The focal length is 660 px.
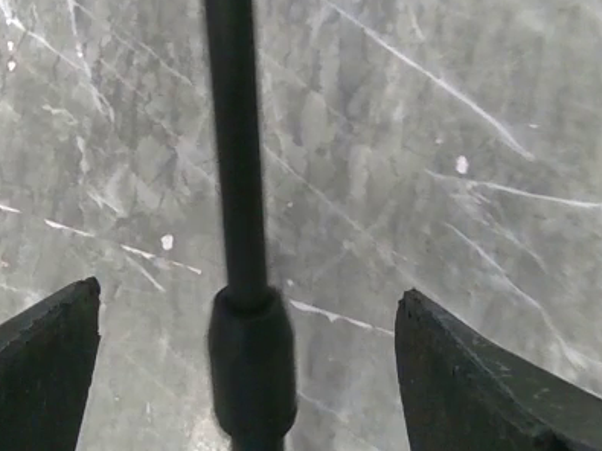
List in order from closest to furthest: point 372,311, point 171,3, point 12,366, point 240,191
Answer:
point 12,366, point 240,191, point 372,311, point 171,3

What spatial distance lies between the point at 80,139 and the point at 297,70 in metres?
0.112

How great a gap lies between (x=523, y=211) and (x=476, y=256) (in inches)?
1.20

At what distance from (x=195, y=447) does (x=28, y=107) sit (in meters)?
0.184

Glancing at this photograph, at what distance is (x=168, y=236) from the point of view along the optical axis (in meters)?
0.311

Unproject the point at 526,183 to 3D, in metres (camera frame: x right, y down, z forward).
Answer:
(0.104, -0.019, 0.308)

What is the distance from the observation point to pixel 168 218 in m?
0.312

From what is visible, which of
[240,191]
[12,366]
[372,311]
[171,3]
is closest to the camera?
[12,366]

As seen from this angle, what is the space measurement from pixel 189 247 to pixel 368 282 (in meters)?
0.085

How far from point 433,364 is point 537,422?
0.037m

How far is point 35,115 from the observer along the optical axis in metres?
0.321

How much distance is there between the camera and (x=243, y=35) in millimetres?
135

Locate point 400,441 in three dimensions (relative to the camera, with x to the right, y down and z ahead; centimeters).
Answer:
(4.4, 9.6, 29.6)

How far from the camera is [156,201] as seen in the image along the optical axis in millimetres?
314

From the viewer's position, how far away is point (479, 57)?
12.47 inches

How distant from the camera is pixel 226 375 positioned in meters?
0.172

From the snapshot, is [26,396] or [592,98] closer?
[26,396]

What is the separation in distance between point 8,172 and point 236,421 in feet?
0.675

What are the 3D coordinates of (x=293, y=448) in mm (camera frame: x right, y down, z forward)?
(-4, 101, 297)

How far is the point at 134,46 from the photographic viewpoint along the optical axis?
324 mm

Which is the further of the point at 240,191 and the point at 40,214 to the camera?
the point at 40,214

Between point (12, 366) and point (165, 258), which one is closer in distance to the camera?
point (12, 366)

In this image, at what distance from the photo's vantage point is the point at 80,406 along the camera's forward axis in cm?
13.2
